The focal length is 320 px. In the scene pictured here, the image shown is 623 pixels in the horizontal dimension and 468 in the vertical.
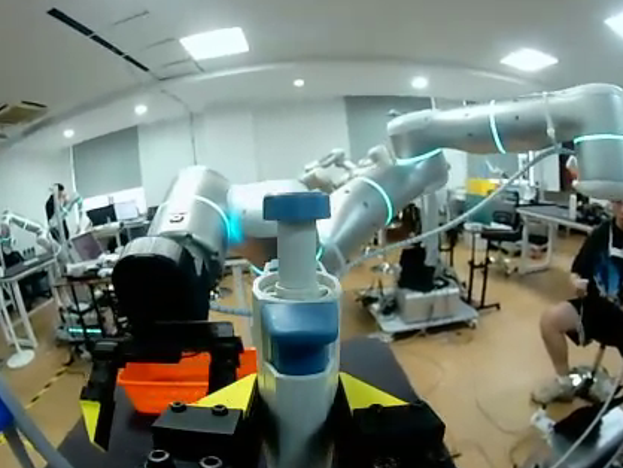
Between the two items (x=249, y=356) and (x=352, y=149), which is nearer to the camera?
(x=249, y=356)

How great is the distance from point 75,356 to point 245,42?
3263mm

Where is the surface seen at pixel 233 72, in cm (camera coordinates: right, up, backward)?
(-90.3, 195.2, -335.5)

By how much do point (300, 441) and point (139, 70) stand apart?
379.9 cm

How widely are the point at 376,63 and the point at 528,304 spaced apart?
124.45 inches

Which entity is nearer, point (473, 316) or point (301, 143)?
point (473, 316)

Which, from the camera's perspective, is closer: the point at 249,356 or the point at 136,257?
the point at 136,257

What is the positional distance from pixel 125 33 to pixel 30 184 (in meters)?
3.758

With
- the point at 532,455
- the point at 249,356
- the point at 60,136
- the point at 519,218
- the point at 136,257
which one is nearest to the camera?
the point at 136,257

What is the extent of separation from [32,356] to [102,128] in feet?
13.142

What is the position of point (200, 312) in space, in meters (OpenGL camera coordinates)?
(-0.094, -0.065, -0.250)

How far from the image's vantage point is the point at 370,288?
2864 mm

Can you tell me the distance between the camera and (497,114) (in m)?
0.445

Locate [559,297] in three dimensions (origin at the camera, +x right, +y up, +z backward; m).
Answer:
(2.445, -0.557, -2.353)

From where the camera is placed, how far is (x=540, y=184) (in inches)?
144.98

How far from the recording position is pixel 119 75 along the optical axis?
8.969ft

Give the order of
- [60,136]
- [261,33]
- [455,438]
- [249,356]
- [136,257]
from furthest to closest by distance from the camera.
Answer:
[60,136]
[261,33]
[455,438]
[249,356]
[136,257]

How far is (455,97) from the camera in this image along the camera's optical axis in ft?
16.619

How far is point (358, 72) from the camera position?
3.813 meters

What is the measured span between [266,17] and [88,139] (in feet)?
14.852

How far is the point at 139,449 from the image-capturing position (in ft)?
1.283

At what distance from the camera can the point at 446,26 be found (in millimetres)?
2423

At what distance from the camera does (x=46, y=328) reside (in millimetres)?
2405
